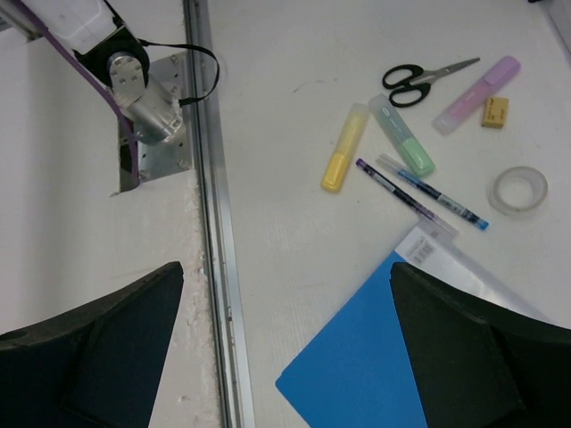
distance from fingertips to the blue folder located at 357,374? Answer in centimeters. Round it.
about 27 cm
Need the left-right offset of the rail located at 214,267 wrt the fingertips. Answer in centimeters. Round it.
left by 9 cm
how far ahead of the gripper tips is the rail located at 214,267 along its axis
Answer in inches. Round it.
about 7 in
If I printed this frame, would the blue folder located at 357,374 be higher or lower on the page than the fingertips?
lower
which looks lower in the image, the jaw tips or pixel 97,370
pixel 97,370
